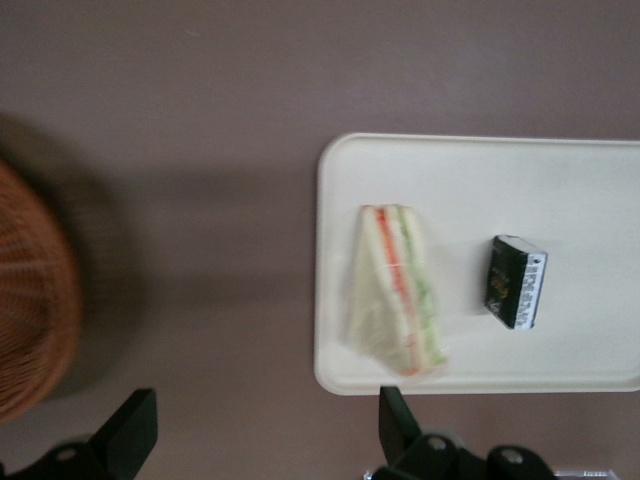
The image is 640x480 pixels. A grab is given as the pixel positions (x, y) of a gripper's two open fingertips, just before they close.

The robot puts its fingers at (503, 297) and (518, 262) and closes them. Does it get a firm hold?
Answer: No

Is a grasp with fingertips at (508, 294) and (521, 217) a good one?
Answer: No

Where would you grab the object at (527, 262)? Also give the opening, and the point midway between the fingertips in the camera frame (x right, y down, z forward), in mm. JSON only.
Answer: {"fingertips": [[491, 320], [530, 236]], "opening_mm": 90, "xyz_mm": [180, 34, 370]}

